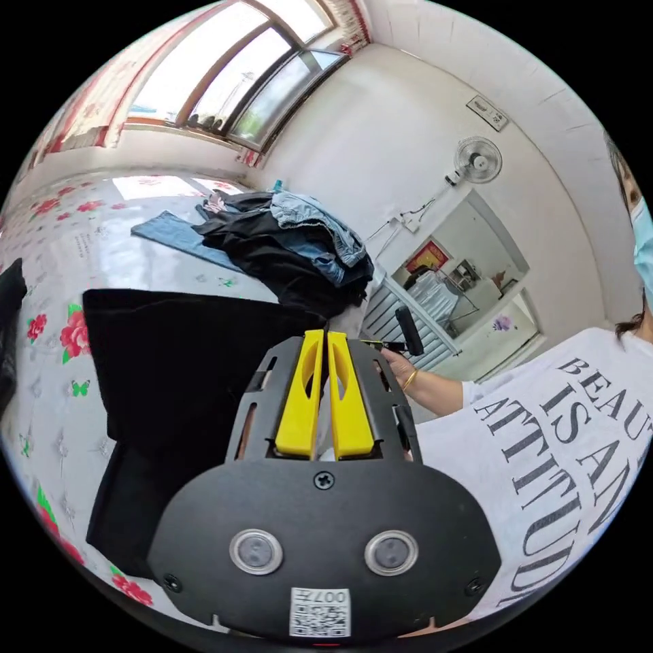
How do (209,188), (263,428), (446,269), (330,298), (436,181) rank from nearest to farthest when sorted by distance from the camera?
(263,428) < (330,298) < (209,188) < (436,181) < (446,269)

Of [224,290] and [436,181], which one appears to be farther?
[436,181]

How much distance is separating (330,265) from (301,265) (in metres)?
0.112

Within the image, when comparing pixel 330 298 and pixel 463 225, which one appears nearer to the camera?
pixel 330 298

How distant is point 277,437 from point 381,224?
90.63 inches

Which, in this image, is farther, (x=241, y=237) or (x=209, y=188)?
(x=209, y=188)

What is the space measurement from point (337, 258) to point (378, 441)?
78.7 centimetres

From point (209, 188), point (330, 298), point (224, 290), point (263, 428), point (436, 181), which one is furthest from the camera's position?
point (436, 181)

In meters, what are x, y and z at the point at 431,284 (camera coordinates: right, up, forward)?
(1.323, 0.599, 2.210)

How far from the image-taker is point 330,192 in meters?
1.841

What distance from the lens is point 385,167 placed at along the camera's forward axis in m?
1.557

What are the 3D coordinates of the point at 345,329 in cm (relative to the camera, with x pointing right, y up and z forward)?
(8.3, 0.9, 91.4)

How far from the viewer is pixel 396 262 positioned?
2094 mm

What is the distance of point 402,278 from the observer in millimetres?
2256

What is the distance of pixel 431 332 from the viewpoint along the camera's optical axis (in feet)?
7.443

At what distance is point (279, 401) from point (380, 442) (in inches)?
1.70

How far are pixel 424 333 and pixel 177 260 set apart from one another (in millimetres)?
2506

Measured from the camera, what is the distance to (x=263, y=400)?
0.246 feet

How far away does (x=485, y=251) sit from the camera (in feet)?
5.682

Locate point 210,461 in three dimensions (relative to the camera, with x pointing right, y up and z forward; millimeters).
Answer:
(-216, -238, 260)

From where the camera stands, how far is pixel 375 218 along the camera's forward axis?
1885 millimetres

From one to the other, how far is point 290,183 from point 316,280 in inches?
77.51

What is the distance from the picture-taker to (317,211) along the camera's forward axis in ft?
2.478
